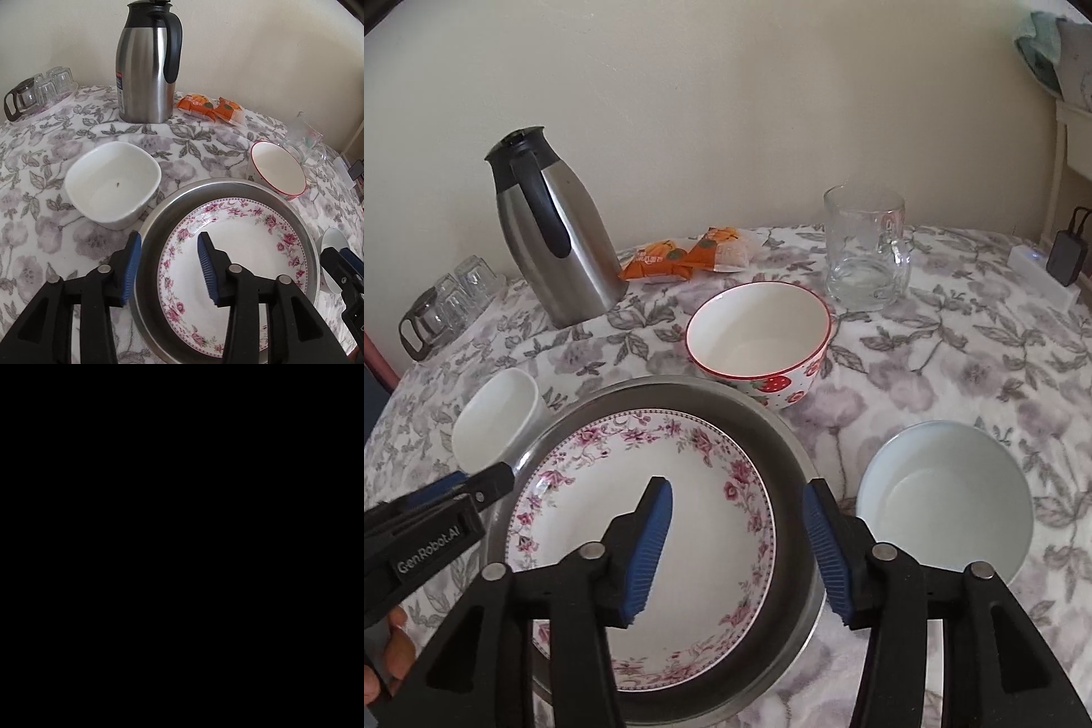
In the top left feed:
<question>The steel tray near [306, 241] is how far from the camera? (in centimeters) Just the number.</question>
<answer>18.0</answer>
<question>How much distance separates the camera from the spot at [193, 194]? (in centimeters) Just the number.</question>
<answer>19.6</answer>
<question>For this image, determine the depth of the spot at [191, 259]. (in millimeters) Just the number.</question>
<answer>173</answer>
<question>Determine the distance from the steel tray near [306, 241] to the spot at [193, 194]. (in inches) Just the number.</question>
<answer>6.7</answer>
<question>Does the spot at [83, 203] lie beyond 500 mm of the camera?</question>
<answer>no</answer>
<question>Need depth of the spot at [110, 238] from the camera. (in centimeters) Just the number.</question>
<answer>20.2</answer>
